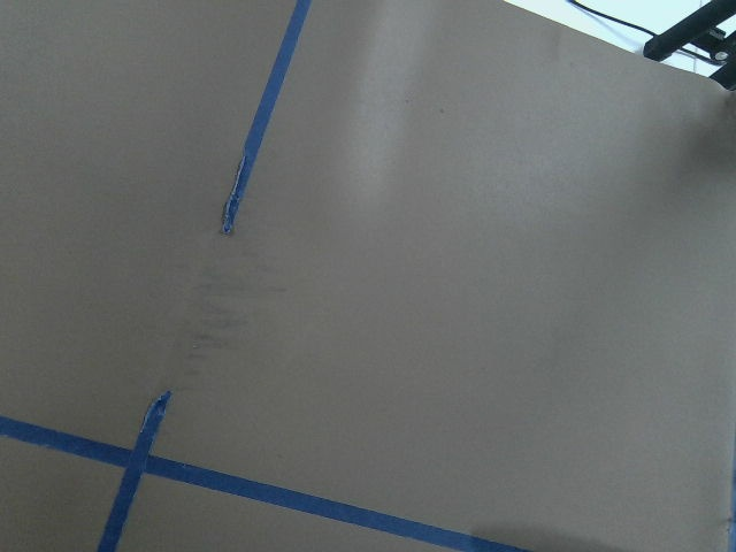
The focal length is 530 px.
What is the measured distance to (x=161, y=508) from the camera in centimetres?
30.5

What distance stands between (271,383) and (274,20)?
260 millimetres

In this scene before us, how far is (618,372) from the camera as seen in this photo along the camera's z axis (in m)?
0.380

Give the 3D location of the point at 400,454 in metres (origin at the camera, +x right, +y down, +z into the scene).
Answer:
(0.020, 0.111, 0.338)

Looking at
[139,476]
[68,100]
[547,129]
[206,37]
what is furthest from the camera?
[547,129]

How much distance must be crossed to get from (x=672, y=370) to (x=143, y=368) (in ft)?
1.191

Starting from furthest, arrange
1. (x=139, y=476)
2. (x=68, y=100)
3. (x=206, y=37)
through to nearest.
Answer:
(x=206, y=37) → (x=68, y=100) → (x=139, y=476)

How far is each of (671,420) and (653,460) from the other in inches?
1.27

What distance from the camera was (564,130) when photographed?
41.8cm

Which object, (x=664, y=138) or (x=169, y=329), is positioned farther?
(x=664, y=138)

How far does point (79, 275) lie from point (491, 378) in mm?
270

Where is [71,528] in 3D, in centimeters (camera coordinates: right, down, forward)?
(-16.4, 13.8, 29.4)

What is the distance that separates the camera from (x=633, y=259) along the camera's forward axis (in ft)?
1.328

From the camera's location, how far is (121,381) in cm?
31.5

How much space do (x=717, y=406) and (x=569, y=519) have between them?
14.5 centimetres

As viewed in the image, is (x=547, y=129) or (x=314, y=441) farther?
(x=547, y=129)

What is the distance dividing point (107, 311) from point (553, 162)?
12.99 inches

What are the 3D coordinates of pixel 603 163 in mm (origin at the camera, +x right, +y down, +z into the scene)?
(184, -90, 419)

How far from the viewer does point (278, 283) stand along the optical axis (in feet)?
1.138

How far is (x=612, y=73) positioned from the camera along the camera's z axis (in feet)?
1.445

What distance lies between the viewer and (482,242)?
38.3 centimetres

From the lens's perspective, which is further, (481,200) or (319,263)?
(481,200)

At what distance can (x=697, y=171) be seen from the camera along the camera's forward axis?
0.436 m
